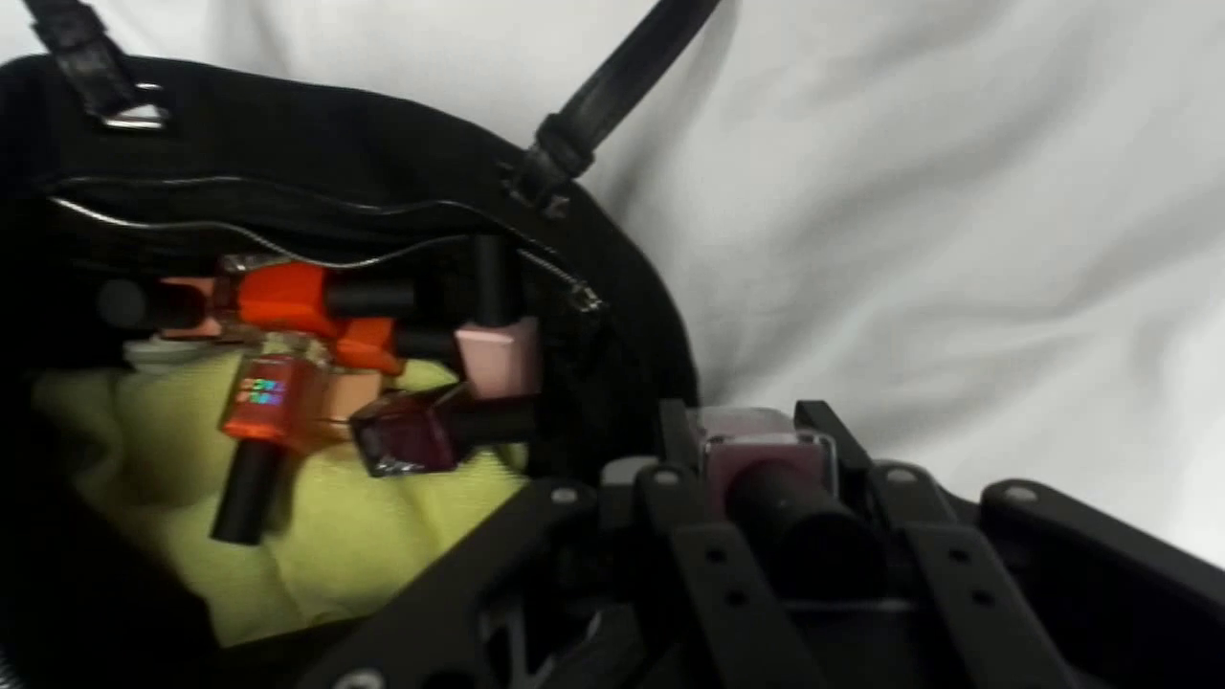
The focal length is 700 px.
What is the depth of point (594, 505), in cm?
12.2
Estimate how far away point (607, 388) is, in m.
0.27
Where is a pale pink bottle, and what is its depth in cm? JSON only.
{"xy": [500, 357], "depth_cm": 26.1}
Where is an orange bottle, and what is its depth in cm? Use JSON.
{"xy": [282, 296], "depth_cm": 26.2}
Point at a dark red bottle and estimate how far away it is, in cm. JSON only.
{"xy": [407, 434], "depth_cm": 25.8}
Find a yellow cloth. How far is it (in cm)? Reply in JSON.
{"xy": [354, 536], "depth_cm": 27.0}
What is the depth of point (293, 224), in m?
0.25
